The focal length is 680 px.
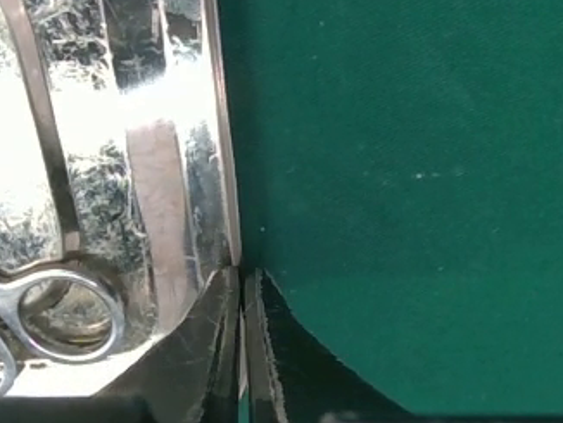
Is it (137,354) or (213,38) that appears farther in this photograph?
(137,354)

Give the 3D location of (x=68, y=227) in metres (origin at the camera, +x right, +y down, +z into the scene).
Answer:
(-0.046, 0.003, 0.143)

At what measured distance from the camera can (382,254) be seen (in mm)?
154

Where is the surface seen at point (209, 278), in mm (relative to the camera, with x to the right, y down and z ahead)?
(-15, 14, 144)

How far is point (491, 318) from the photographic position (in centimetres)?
16.4

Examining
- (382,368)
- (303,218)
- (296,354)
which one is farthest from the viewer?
(382,368)

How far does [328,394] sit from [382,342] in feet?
0.286

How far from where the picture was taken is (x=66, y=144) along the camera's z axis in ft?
0.441

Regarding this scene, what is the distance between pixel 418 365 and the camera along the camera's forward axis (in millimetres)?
170

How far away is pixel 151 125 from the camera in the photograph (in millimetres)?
134

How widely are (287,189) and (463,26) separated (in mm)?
47

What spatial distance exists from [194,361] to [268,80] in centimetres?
6.2

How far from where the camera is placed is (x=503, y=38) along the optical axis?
131 millimetres

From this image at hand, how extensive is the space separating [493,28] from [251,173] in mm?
55

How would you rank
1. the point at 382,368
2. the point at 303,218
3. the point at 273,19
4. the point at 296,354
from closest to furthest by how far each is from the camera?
the point at 296,354
the point at 273,19
the point at 303,218
the point at 382,368

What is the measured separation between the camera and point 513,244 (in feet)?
0.505

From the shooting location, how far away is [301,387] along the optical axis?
8.2cm

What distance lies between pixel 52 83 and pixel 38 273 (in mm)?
43

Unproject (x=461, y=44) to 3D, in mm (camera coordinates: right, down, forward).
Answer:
(34, -32, 131)

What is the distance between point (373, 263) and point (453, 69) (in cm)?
4.6

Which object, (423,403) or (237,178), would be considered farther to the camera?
(423,403)

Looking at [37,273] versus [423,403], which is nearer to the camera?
[37,273]

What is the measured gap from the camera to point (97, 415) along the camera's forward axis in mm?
33
